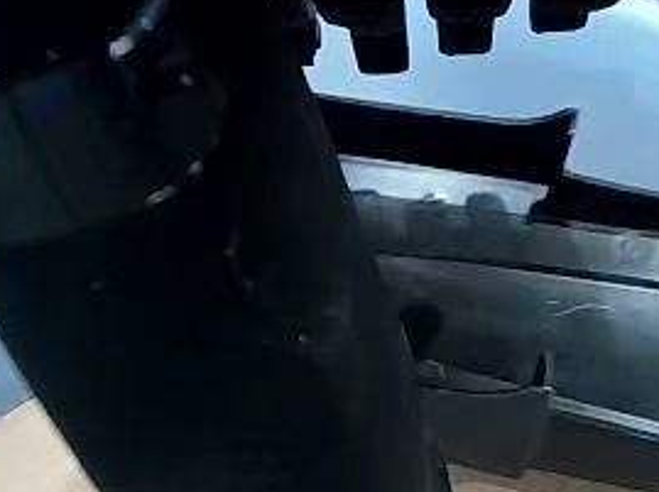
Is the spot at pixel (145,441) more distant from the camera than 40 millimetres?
yes
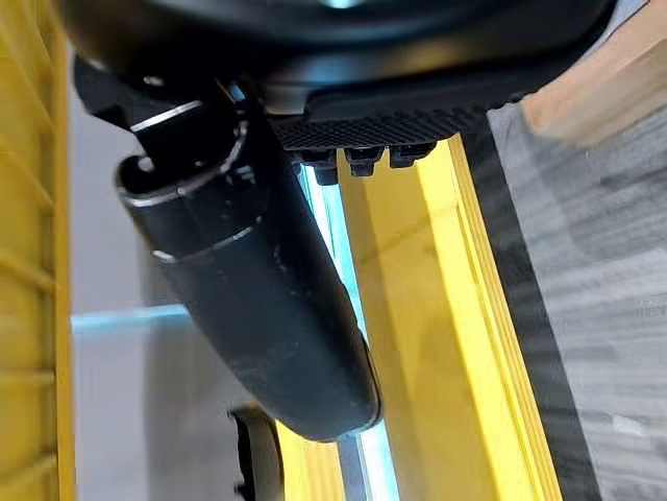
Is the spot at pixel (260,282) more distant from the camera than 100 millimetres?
no
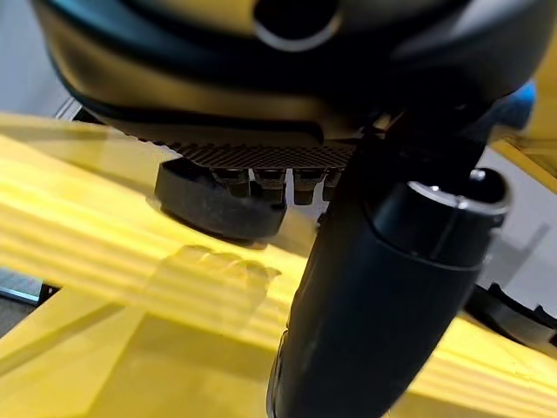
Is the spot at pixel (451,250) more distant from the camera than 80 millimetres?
no
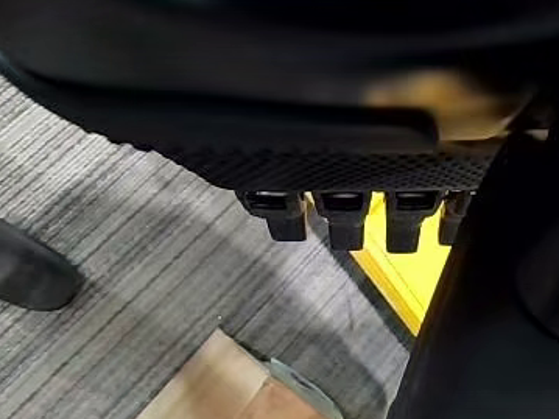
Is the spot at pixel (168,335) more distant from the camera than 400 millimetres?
yes
